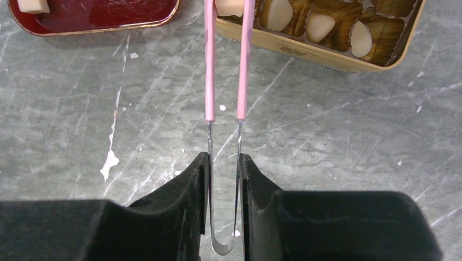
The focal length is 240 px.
> Estimate how far from the lens the red tray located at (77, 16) is. Report lengths in cm. A rough figure will do.
25
> How far ahead along the tool axis is the gold tin located at (390, 16) from the TCP in cm? A rough figure will do.
13
> does the gripper need to shift right to line up with the red tray
Nope.
> Based on this wrist cam shot, is the gold tin located at (390, 16) left of where the TCP is now?
Nope.
